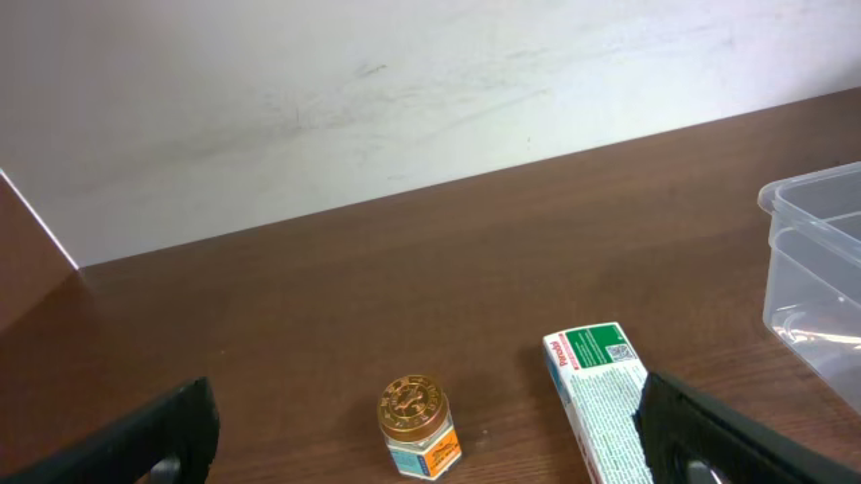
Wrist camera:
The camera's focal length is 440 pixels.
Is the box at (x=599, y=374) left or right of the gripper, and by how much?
right by 10 centimeters

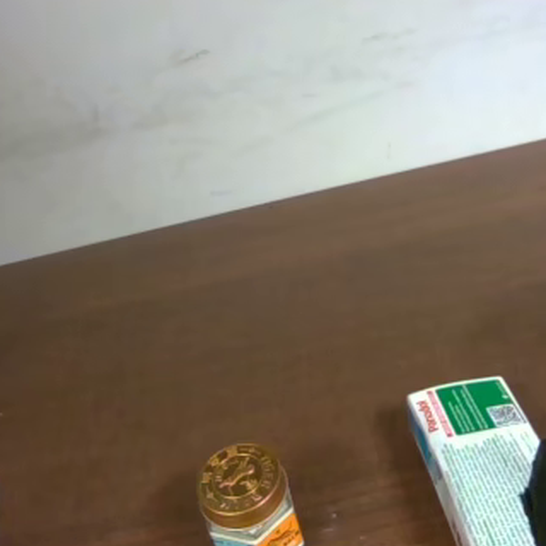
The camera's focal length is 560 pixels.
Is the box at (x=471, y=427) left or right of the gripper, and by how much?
right by 10 centimeters

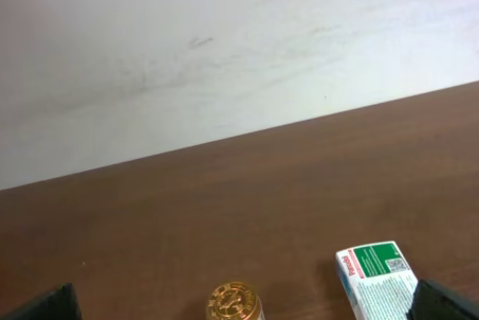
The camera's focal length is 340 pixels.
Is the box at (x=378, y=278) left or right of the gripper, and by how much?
right by 10 centimeters

